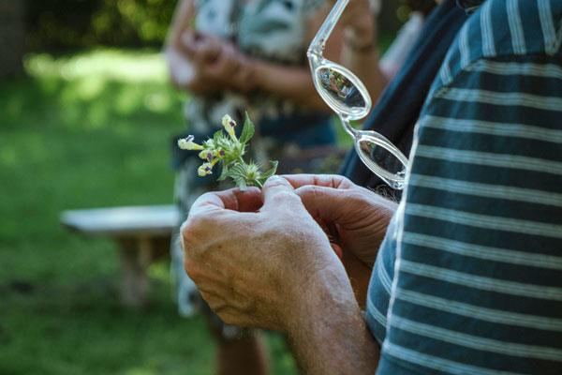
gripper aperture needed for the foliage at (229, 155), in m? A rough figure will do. Roughly 0.06 metres.
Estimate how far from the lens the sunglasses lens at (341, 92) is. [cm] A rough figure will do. That's 73 centimetres.
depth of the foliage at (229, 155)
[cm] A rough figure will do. 74 centimetres from the camera.
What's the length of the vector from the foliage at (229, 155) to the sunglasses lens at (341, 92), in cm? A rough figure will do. The distance is about 8 centimetres.
